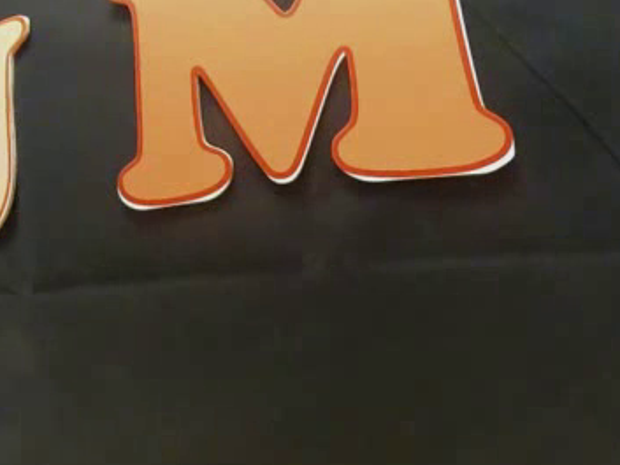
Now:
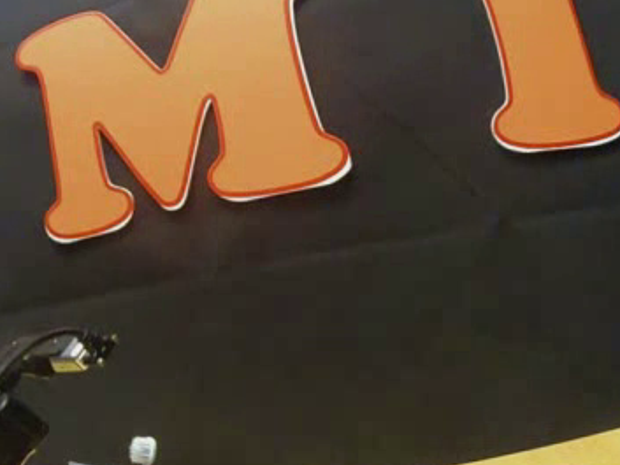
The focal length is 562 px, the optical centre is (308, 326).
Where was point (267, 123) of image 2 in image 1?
[414, 89]
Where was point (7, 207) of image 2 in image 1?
[74, 161]
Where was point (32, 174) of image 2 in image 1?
[109, 124]
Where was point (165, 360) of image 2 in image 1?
[244, 367]
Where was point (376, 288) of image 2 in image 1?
[522, 308]
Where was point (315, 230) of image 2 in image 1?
[457, 230]
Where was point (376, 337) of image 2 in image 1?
[511, 367]
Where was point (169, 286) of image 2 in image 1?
[264, 277]
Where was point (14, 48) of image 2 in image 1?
out of view
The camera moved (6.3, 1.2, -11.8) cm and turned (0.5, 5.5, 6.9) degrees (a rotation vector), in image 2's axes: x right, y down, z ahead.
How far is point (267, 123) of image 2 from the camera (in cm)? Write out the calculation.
Match in image 1: (414, 89)
Lens distortion: too large to triangulate
Depth ≈ 55.7 cm
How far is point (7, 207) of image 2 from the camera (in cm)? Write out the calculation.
Match in image 1: (74, 161)
Lens distortion: too large to triangulate
Depth ≈ 63.6 cm
